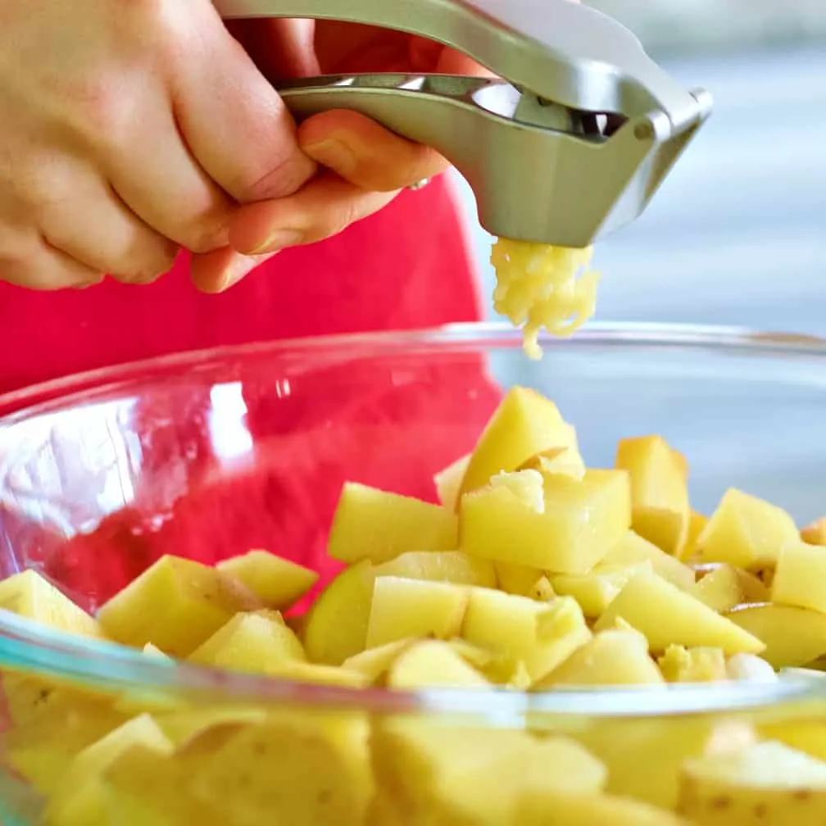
Query: Need to know if the potato chunk at (675, 617) is further from the camera than the point at (38, 363).
Result: no
Query: Checking: how far is the point at (805, 361) from my camera right now? Report lengths in mm.
Result: 504
Query: Which is the more distant of the point at (244, 358) and the point at (43, 52)?
Result: point at (244, 358)
Query: I'd like to know the distance between the potato chunk at (675, 617) and the point at (805, 361). Report lengths in mm.
Result: 121
Query: Please give distance of the point at (43, 52) from the point at (244, 358). Report lengths in mm.
Result: 130
